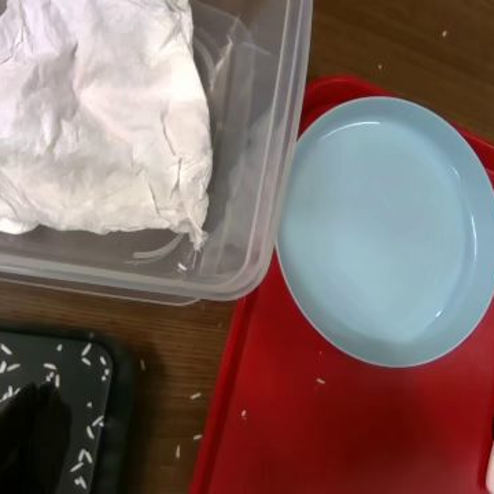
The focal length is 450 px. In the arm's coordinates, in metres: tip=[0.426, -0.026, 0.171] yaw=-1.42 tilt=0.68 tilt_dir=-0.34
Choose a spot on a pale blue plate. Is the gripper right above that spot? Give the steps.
Pale blue plate: at (389, 233)
Going straight down, the gripper lands at: (172, 341)
Error right in the image ≈ 0.150 m
Error up in the image ≈ 0.073 m
Image right, in the arm's axes = (cos(yaw), sin(yaw)) = (cos(-1.42), sin(-1.42)) = (0.150, -0.989)
Image up, in the arm's axes = (-sin(yaw), cos(yaw)) = (0.989, 0.150)
Move = error right × image right + error up × image up = 0.150 × (0.150, -0.989) + 0.073 × (0.989, 0.150) = (0.095, -0.137) m
New position = tip + move = (0.426, -0.026) + (0.095, -0.137) = (0.521, -0.163) m
Length of the move = √(0.095² + (-0.137)²) = 0.167 m
Lined up (within 0.02 m)? 0.167 ≥ 0.02, so no
